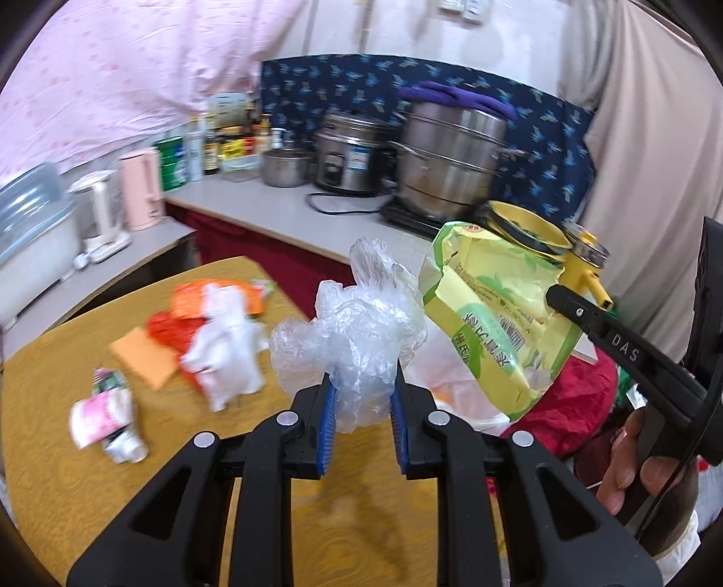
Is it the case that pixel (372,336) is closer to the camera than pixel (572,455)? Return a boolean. true
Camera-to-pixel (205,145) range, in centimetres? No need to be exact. about 83 cm
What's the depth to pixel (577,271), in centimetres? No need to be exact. about 57 cm
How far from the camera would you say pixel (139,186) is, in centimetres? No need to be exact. about 57 cm
